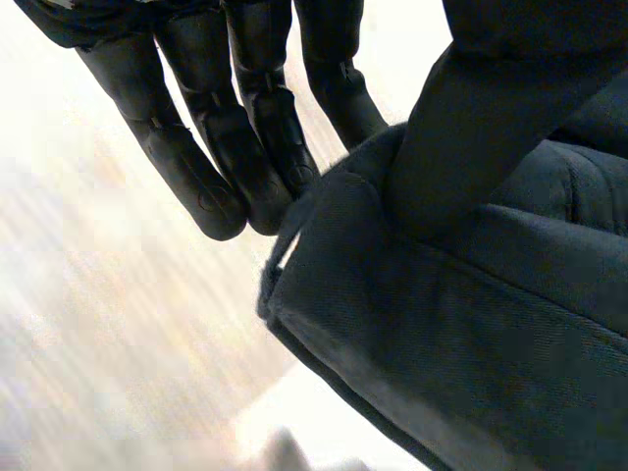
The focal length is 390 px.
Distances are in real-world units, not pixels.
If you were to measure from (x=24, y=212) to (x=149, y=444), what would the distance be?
0.348 m

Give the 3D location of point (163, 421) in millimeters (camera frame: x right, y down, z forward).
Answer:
(-211, 254, 531)

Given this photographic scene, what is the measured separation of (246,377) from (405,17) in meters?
0.624

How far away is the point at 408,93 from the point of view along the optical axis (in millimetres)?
633

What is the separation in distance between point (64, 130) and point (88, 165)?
2.04 inches

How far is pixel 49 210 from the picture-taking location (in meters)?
0.484

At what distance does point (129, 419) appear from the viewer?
518 millimetres

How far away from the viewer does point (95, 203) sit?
0.499 m

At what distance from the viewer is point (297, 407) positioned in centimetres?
50.5

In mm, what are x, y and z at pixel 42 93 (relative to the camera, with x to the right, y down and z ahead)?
(-341, -182, 478)

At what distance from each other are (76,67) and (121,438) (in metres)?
0.492

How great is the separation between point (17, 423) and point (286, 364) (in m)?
0.348

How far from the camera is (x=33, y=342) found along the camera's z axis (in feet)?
1.585

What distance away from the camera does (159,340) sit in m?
0.528

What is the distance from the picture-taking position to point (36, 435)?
48.8 centimetres

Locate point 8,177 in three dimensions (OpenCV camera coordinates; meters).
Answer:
(-0.378, -0.076, 0.470)

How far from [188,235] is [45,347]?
0.746ft

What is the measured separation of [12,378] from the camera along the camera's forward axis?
477 mm
